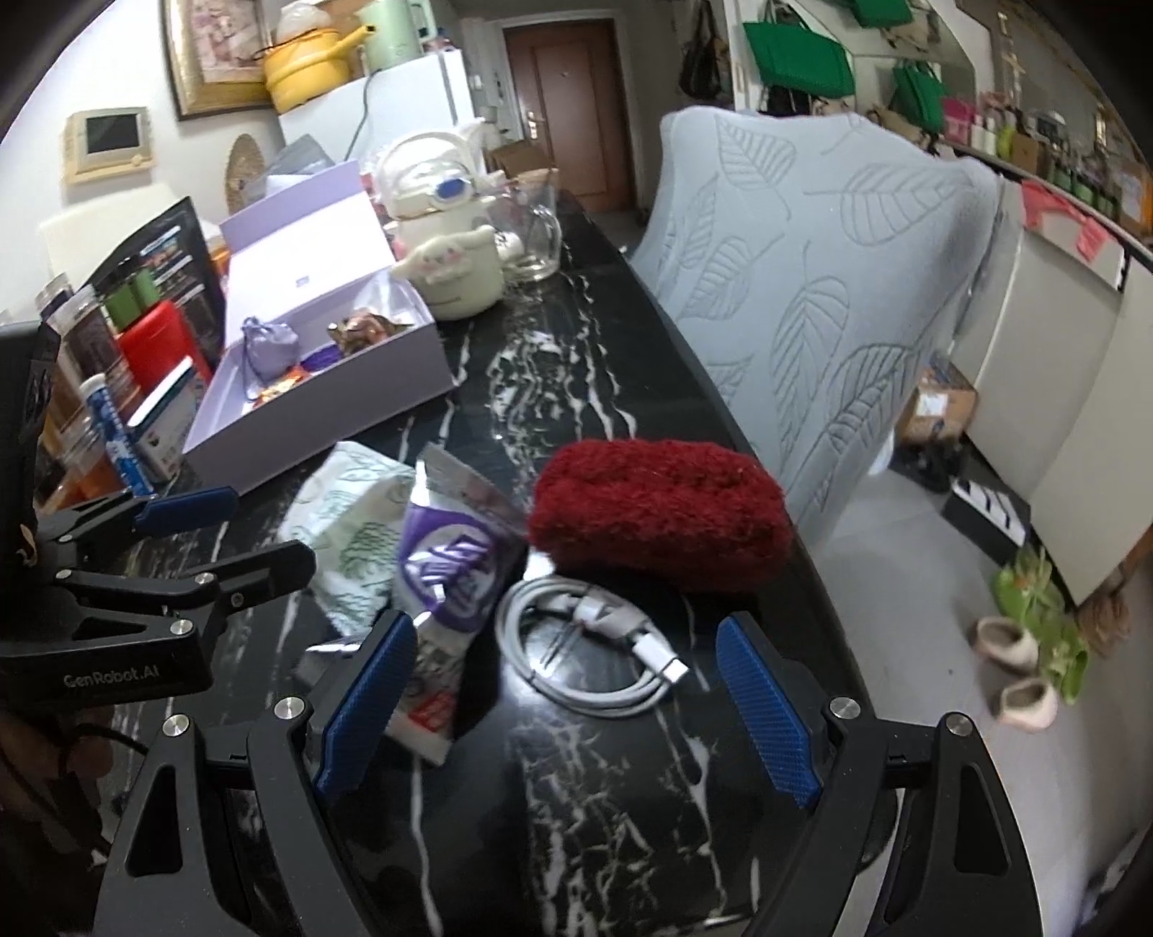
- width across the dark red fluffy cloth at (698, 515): 2.0 inches
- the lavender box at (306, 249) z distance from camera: 17.1 inches
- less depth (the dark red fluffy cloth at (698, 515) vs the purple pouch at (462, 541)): the dark red fluffy cloth
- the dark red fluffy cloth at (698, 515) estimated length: 3.8 inches
